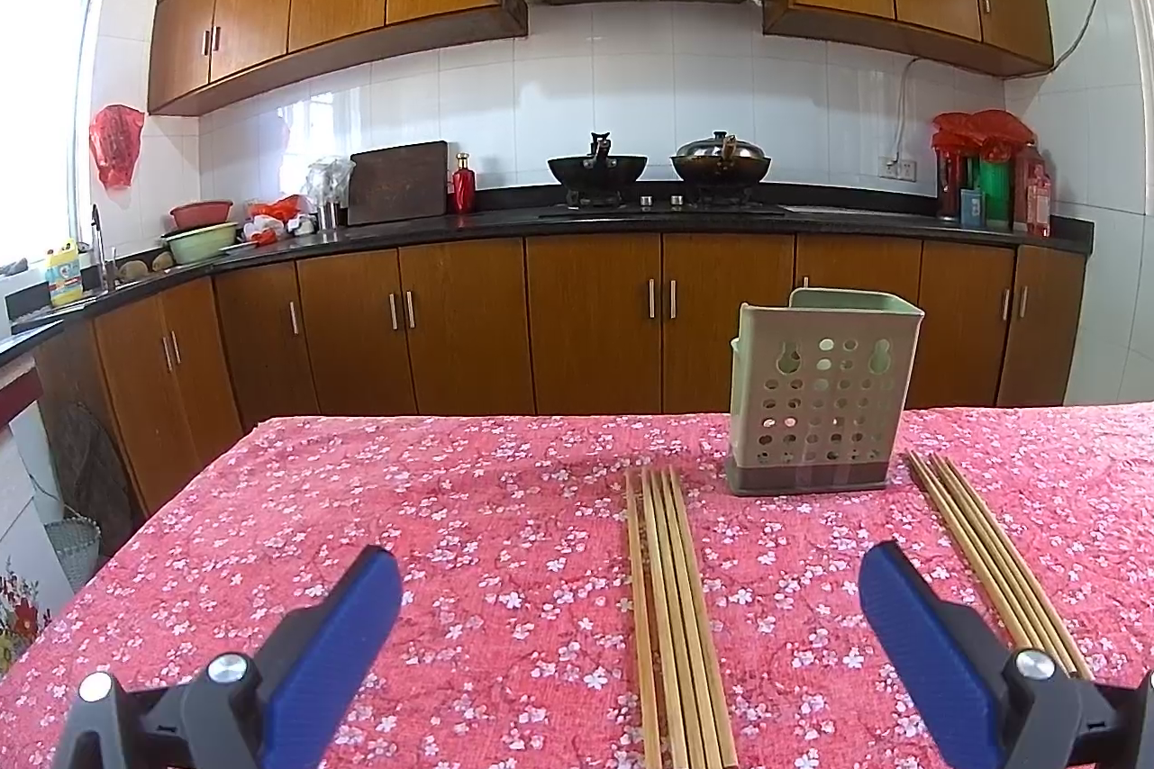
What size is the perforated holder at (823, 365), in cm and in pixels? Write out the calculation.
Actual size: about 15.5 cm
Edge pixels: (820, 489), (829, 289)
Size in pixels = sqrt((829 - 820)^2 + (489 - 289)^2) = 200 px
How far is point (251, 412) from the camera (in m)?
1.691
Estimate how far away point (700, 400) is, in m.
1.663
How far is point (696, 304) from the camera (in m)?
1.554
